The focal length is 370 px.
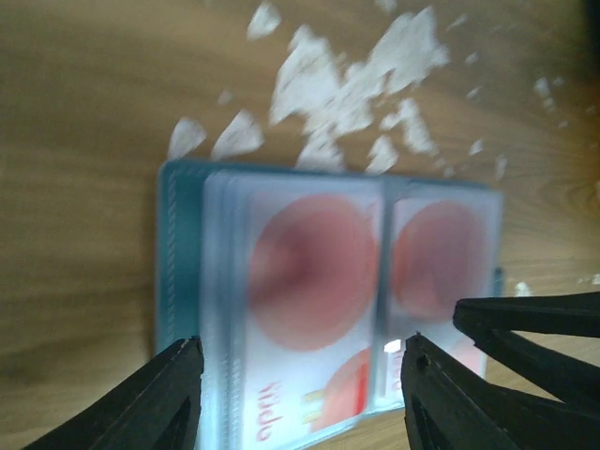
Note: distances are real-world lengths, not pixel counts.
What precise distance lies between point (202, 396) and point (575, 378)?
13.2 centimetres

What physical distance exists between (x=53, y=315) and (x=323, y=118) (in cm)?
10.5

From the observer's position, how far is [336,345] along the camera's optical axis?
0.435ft

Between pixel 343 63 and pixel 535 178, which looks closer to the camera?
pixel 343 63

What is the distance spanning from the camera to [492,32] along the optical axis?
181 mm

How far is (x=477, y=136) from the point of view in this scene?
0.184 m

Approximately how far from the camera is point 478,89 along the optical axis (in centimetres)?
18.0

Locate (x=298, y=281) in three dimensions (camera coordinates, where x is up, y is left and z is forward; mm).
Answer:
(-17, 0, 120)

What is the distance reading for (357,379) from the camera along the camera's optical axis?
0.141m

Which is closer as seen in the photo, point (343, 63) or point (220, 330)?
point (220, 330)

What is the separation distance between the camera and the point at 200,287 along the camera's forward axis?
10.6 cm

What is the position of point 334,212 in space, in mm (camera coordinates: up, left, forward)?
(6, -12, 125)

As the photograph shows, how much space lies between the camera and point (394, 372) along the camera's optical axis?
0.502ft

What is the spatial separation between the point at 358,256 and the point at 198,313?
0.195 ft

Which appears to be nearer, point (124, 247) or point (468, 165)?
point (124, 247)

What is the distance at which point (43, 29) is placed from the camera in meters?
0.089

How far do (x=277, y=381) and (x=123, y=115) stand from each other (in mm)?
93

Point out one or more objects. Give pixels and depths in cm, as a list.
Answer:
- red-and-white credit card (308, 281): 12.3 cm
- card holder (183, 281): 10.5 cm
